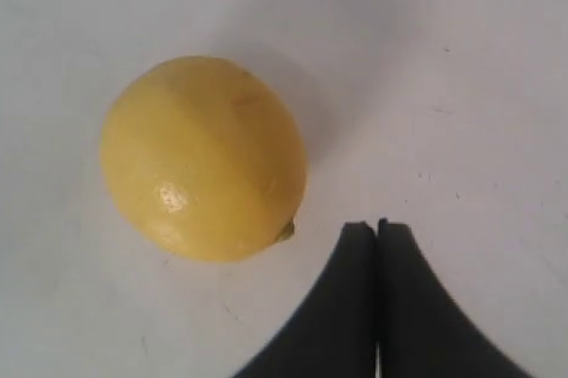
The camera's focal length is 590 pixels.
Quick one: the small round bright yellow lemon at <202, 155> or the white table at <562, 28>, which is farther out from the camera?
the white table
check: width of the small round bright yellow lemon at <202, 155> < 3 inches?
yes
